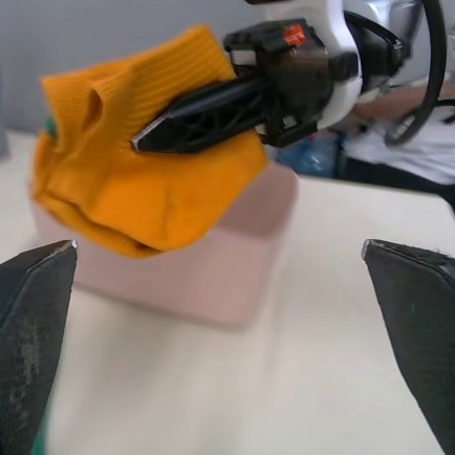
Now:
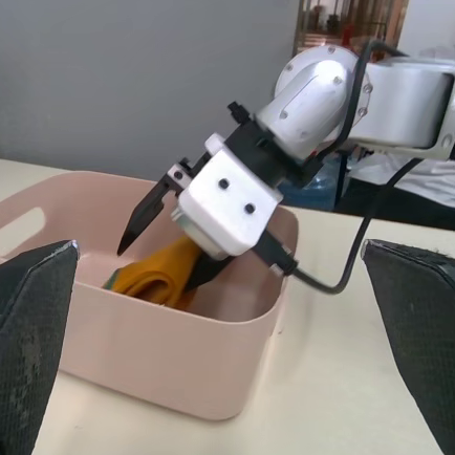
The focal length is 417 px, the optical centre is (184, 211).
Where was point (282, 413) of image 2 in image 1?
[280, 328]
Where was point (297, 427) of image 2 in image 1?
[291, 337]
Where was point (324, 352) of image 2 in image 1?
[314, 288]
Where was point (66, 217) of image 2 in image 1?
hidden
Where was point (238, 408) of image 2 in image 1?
[246, 322]
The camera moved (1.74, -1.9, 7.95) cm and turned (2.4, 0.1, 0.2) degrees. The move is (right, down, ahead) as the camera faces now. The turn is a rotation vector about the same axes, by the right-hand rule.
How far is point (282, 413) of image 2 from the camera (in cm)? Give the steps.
In image 1: (280, 328)
Lens distortion: small
Without the rotation = (280, 328) rotated by (-2.4, -0.1, -0.2) degrees = (281, 347)
Disparity in y = 347 - 413 = -66 px
Pixels from centre = 347 - 211 = 136 px
Depth = (focal length * move down - pixels from centre * move ahead) / disparity = (417 * (-1.9) - 136 * 7.95) / (-66) = (-792.3 - 1081.2) / (-66) = -1873.5 / (-66) = 28.4 cm
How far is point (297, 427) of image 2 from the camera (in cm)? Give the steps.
In image 1: (291, 337)
Lens distortion: small
Without the rotation = (291, 337) rotated by (-2.4, -0.1, -0.2) degrees = (292, 356)
Disparity in y = 356 - 427 = -71 px
Pixels from centre = 356 - 211 = 145 px
Depth = (focal length * move down - pixels from centre * move ahead) / disparity = (417 * (-1.9) - 145 * 7.95) / (-71) = (-792.3 - 1152.75) / (-71) = -1945.05 / (-71) = 27.4 cm
